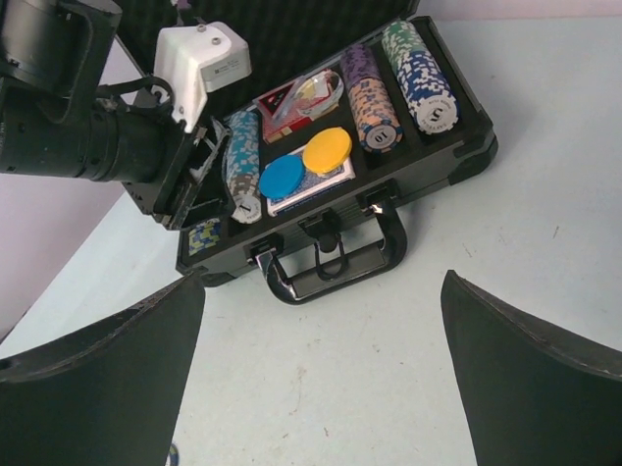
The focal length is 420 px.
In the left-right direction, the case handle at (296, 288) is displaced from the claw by 0.024 m to the left.
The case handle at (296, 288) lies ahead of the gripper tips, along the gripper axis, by 0.126 m.
